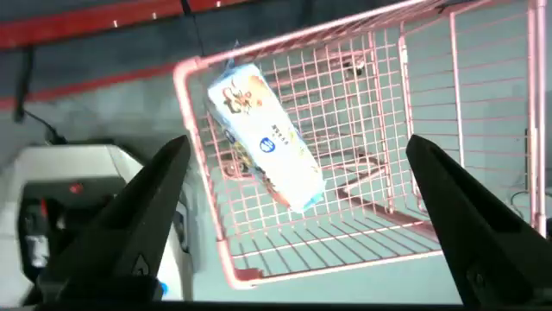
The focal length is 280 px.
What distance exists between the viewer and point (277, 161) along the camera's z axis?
15.08 inches

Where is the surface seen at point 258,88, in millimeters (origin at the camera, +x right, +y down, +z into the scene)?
(-20, -87, 369)

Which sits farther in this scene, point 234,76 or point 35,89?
point 35,89

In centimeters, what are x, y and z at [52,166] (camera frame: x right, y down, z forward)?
(-65.8, 3.2, 83.4)

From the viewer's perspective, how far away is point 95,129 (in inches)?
38.07

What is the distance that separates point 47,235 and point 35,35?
62.2cm

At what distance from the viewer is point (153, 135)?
39.48 inches

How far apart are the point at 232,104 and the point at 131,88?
2.390 feet

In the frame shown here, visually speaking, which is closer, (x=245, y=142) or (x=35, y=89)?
(x=245, y=142)

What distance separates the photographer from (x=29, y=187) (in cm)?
84.2

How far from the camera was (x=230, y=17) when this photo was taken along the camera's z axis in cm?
88.0

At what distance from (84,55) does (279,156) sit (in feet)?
2.635

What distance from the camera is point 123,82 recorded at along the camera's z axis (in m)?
0.928

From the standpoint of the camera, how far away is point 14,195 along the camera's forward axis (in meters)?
0.834

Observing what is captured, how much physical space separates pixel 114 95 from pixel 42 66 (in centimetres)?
19.8

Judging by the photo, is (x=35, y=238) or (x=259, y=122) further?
(x=35, y=238)

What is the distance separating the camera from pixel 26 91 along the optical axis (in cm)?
84.3

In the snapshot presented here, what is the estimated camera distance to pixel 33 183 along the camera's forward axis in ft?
2.759

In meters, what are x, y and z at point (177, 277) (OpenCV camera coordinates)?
(-0.312, 0.395, 0.908)

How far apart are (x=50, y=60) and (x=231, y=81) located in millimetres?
799

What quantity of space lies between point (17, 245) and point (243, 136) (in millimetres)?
889
